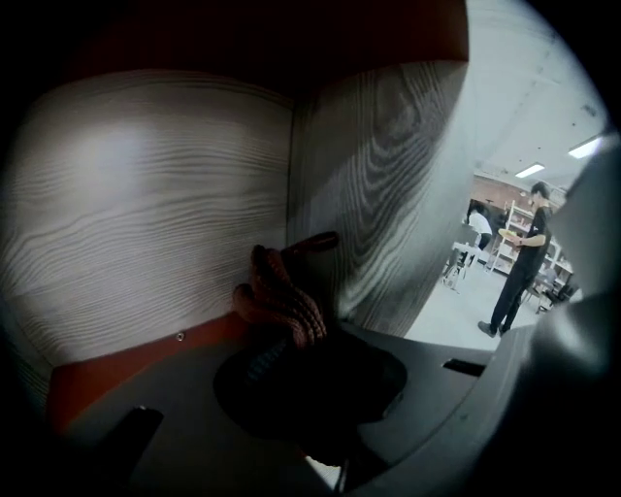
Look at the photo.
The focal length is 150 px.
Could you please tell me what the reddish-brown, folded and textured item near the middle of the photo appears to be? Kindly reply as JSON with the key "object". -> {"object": "bunched cloth or knitted fabric item"}
What's the depth of the bunched reddish-brown cloth at x=280, y=290 in this frame, in cm? -> From the lens, the bunched reddish-brown cloth at x=280, y=290 is about 8.8 cm away.
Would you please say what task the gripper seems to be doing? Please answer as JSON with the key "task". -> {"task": "handling a fabric item inside a wood-grain compartment, either placing it or picking it up"}
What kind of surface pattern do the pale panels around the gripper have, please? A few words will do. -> Greyish wood grain
